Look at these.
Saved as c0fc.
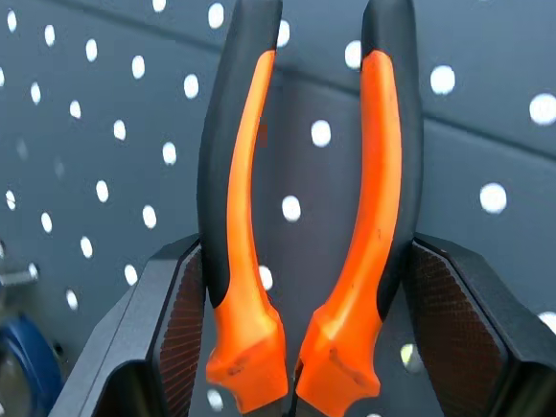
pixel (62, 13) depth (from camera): 0.15 metres
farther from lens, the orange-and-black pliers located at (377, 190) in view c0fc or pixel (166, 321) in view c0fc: The orange-and-black pliers located at (377, 190) in view c0fc
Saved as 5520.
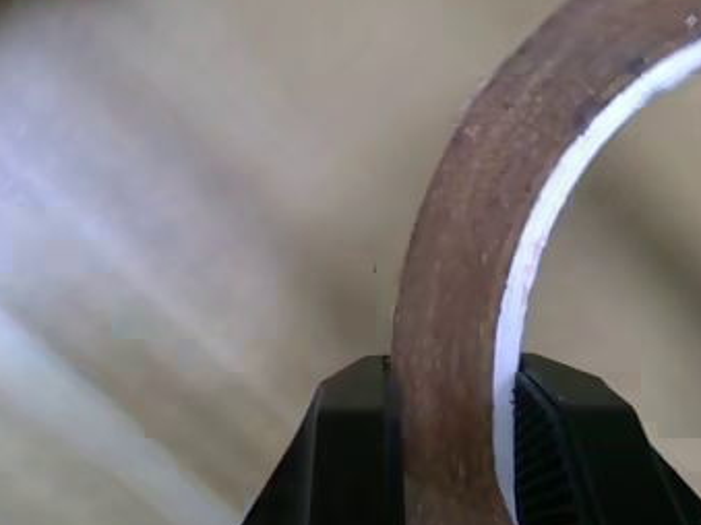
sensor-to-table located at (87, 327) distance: 0.14 metres
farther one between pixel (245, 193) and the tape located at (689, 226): The tape located at (689, 226)
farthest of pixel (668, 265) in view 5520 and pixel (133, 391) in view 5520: Pixel (668, 265) in view 5520
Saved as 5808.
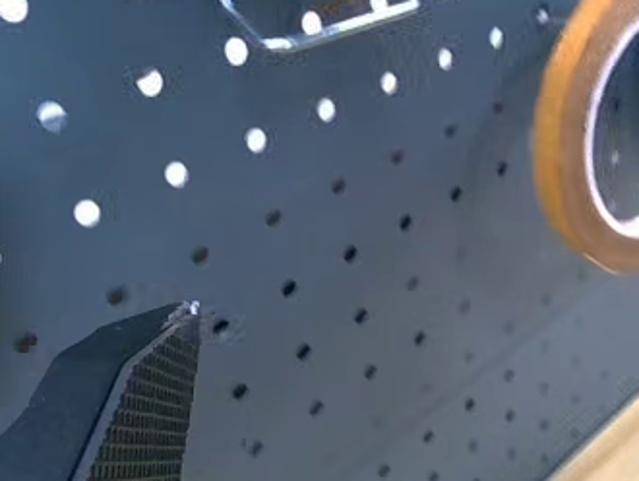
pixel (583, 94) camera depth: 0.22 metres
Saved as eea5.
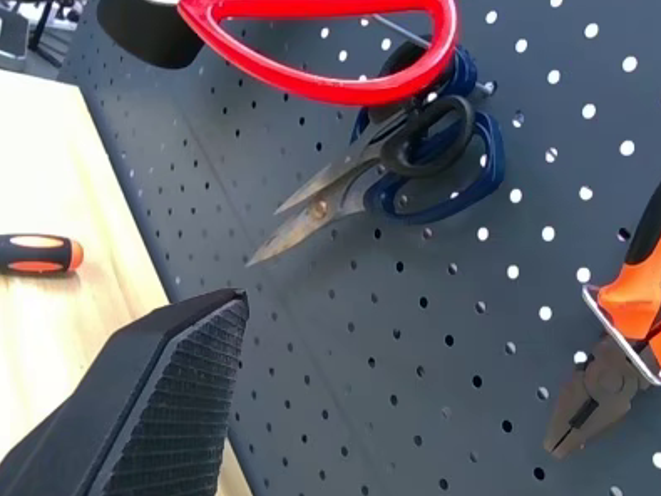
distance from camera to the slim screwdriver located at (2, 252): 0.45 metres
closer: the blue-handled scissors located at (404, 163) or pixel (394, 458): The blue-handled scissors located at (404, 163)
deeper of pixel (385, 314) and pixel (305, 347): Pixel (305, 347)
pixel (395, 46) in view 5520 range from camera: 0.16 metres
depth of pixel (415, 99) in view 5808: 0.23 metres
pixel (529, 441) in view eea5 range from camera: 0.27 metres
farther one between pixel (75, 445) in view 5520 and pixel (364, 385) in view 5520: Pixel (75, 445) in view 5520
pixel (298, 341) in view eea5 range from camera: 0.39 metres
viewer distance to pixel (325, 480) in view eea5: 0.37 metres
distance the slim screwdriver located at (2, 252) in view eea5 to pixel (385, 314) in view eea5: 0.27 metres
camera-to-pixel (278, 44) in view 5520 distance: 0.16 metres
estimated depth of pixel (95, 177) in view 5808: 0.18 metres
